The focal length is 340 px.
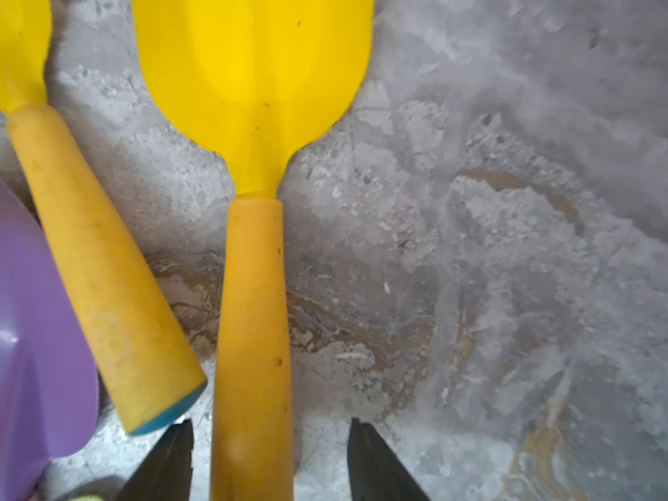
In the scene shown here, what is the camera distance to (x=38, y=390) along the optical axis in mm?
111

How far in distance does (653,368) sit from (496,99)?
0.296 feet

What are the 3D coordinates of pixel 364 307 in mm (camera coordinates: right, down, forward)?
(9, 18, 119)

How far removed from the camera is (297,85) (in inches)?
4.25

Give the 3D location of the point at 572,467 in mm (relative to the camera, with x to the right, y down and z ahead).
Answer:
(74, 65, 126)

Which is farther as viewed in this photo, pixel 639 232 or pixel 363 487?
pixel 639 232

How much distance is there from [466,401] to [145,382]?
0.332 feet

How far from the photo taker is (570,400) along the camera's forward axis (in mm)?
124

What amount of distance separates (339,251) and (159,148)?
7.1 centimetres

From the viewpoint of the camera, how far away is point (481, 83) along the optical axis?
11.5cm

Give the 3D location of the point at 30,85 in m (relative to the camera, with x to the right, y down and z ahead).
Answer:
(-0.104, -0.053, 0.100)

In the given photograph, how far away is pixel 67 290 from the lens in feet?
0.297

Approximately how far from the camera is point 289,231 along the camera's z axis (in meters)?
0.116

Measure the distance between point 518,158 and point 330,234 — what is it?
0.062 meters

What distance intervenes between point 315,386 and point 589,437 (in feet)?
0.285

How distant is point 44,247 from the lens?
0.097 metres

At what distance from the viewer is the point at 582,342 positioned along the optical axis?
4.83 inches

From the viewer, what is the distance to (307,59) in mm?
107

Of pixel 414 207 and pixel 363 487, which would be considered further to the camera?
pixel 414 207

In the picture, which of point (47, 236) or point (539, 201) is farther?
point (539, 201)

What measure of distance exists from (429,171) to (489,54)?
37 millimetres
